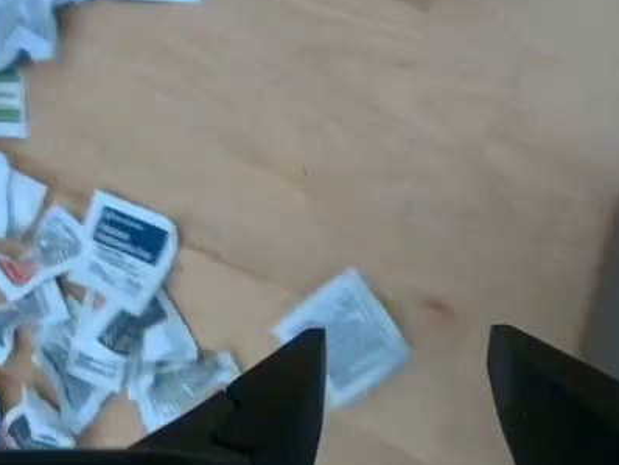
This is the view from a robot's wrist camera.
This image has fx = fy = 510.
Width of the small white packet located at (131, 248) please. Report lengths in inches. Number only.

2

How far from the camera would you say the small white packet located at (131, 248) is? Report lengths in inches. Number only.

10

